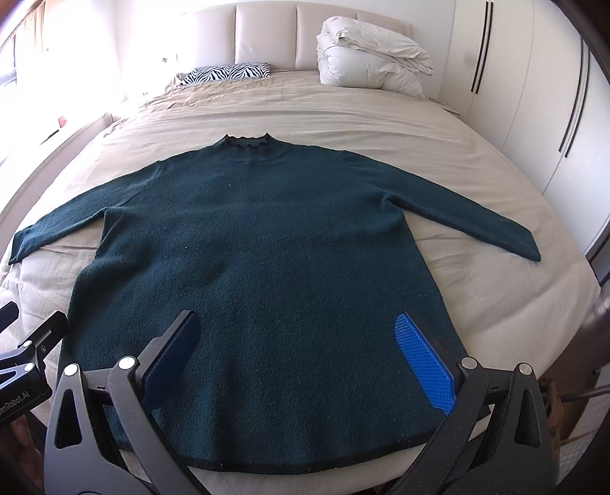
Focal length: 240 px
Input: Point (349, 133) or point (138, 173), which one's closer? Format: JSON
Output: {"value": "point (138, 173)"}
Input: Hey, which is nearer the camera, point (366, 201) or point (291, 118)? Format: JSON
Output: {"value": "point (366, 201)"}
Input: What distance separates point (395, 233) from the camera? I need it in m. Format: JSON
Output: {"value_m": 0.310}
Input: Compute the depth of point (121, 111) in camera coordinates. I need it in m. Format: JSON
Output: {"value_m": 1.242}
